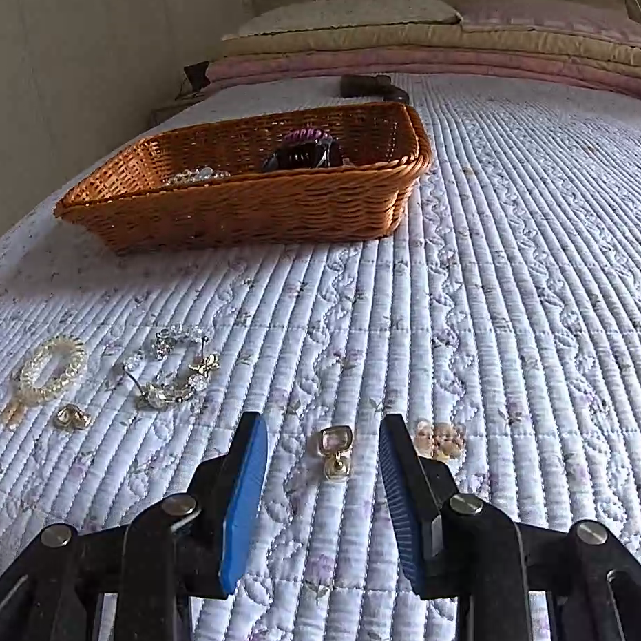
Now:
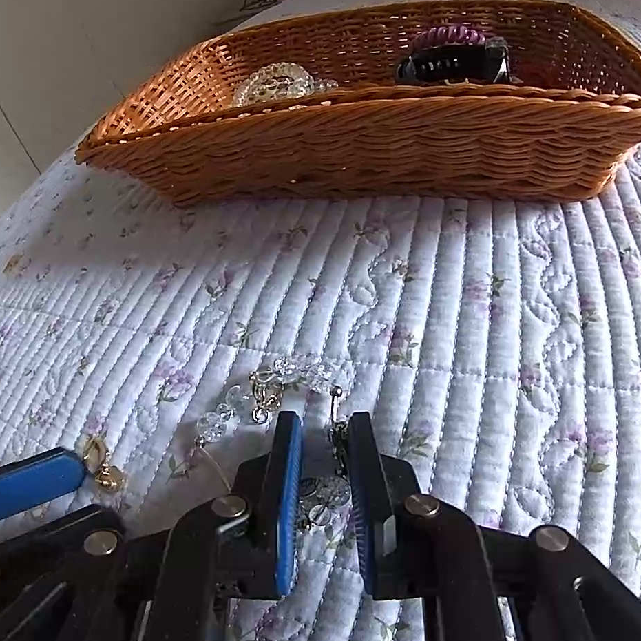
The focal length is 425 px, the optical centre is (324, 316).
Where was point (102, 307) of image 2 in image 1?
[65, 314]
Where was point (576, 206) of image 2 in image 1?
[373, 242]
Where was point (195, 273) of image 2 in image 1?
[127, 292]
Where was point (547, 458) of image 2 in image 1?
[317, 364]
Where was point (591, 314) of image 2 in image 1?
[361, 296]
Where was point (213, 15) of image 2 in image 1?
[154, 100]
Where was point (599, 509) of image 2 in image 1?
[347, 387]
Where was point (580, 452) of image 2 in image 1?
[339, 361]
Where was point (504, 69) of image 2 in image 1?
[326, 156]
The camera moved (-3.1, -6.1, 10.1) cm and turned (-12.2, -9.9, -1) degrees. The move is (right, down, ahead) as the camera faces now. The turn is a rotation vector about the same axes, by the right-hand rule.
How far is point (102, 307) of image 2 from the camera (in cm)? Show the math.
Same point in image 1: (65, 314)
Lens distortion: too large to triangulate
Depth by eye ≈ 19.3 cm
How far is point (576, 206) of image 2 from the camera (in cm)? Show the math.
Same point in image 1: (373, 242)
Lens distortion: too large to triangulate
Depth by eye ≈ 16.1 cm
